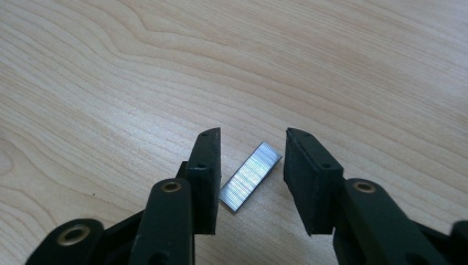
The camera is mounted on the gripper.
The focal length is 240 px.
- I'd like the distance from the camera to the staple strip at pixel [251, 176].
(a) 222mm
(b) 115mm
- b
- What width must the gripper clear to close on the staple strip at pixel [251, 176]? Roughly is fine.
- 13mm.
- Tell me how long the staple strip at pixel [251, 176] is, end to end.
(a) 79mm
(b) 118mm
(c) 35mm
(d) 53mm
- c
